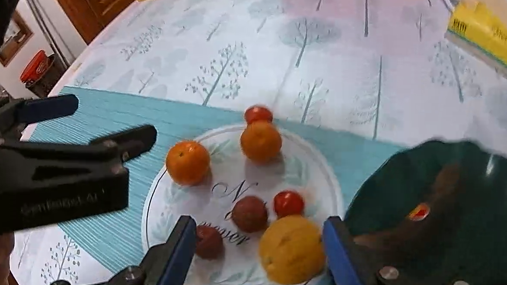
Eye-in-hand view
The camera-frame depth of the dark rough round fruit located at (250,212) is nine inches.
